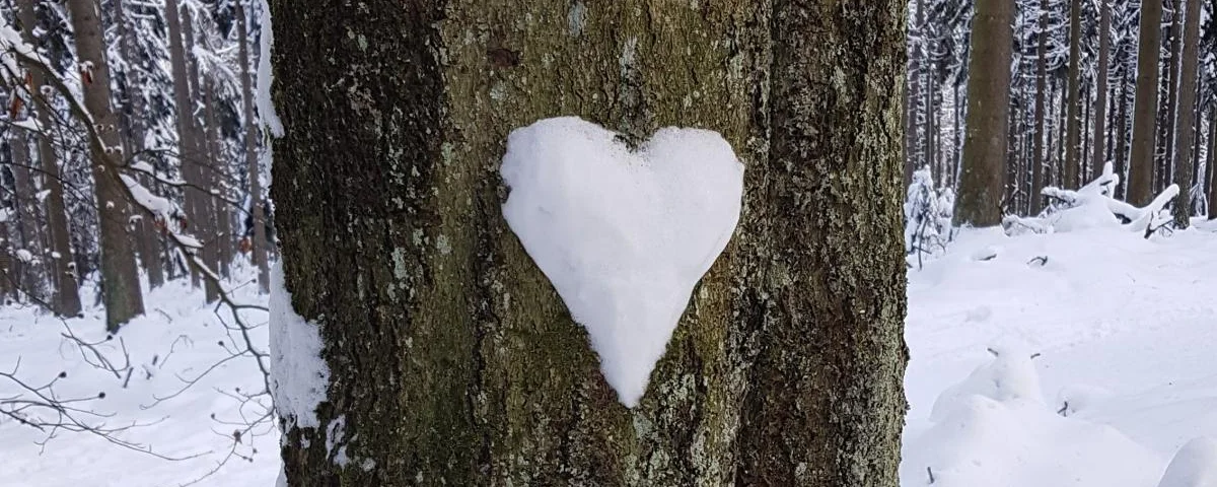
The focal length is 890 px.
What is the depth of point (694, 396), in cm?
69.3
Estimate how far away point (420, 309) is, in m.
0.683
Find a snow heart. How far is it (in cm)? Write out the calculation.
Location: (622, 229)
Endpoints: (588, 122), (637, 404)
Size in the image = √((637 - 588)² + (404 - 122)²) = 286 px
Physical size ≈ 22.0 cm
Depth = focal length · physical size / size in the image = 890 · 22.0 / 286 = 68.5 cm
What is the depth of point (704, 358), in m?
0.695
